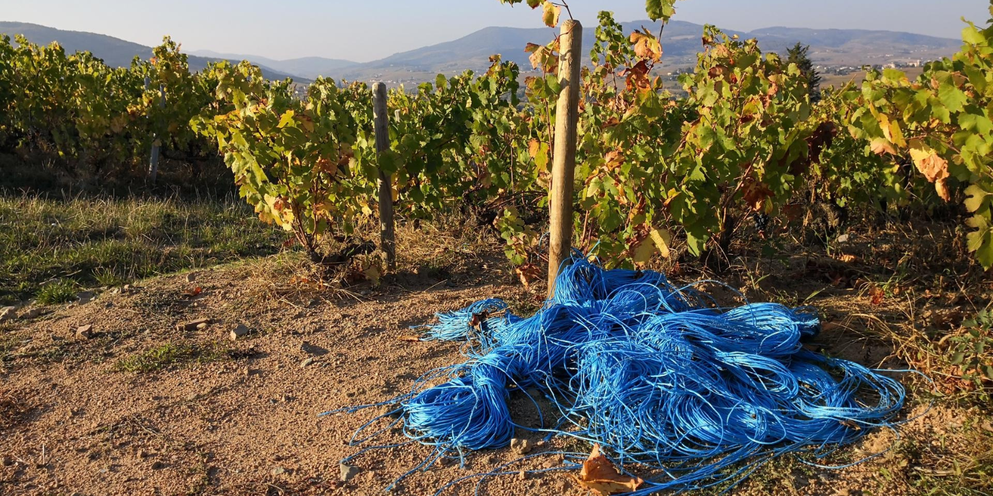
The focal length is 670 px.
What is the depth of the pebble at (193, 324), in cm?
402.7
